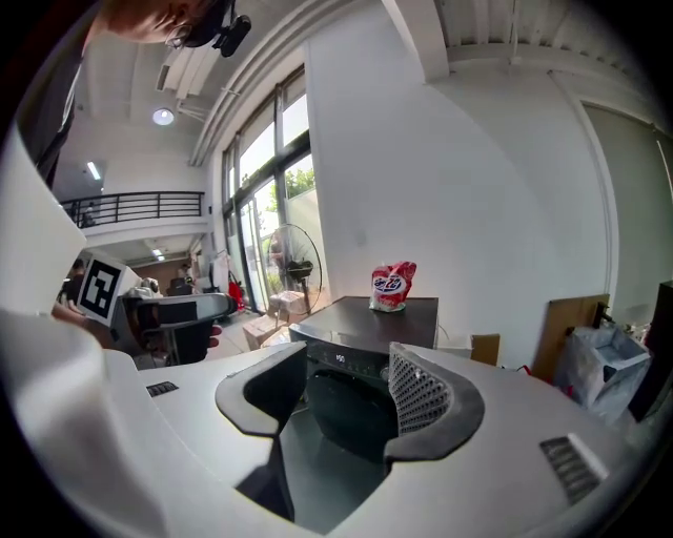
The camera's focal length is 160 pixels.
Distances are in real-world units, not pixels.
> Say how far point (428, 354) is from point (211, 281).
428.7 cm
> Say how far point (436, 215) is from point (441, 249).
22.0 cm
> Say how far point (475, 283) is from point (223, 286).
395.9 cm
